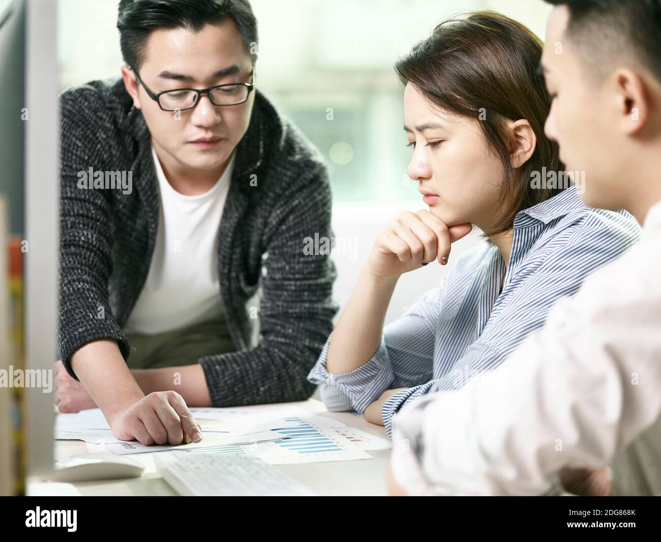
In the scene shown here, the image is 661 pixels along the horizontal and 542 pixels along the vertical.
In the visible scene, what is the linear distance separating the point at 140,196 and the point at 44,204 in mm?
832

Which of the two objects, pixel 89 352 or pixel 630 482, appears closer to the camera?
pixel 630 482

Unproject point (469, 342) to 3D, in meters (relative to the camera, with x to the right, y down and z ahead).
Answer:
(0.25, 0.13, 1.22)

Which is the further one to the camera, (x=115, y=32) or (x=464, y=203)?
(x=115, y=32)

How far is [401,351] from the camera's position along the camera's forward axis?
136cm

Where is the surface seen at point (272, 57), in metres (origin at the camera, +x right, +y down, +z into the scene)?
(-0.36, -1.31, 4.16)

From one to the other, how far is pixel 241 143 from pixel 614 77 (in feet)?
3.21

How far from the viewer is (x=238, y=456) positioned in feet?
2.99

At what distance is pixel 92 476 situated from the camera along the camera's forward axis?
828 mm

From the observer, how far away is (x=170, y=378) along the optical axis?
1.34 m

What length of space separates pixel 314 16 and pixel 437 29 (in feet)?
10.4

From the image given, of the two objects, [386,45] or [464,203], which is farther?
[386,45]

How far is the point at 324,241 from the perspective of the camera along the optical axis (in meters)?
1.54

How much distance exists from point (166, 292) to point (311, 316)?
35 cm

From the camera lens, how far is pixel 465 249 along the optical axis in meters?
1.96

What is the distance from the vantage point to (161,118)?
1.40m

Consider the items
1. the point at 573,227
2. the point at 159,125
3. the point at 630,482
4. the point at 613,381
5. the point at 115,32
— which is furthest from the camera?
the point at 115,32

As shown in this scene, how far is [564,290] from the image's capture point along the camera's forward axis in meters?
0.99

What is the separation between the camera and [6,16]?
2.96ft

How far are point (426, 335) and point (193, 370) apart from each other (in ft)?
1.55

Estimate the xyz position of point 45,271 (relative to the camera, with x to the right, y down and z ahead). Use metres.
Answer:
(-0.28, 0.00, 0.67)

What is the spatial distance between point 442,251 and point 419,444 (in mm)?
502

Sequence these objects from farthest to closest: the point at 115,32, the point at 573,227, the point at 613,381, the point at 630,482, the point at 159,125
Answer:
the point at 115,32 > the point at 159,125 > the point at 573,227 > the point at 630,482 > the point at 613,381
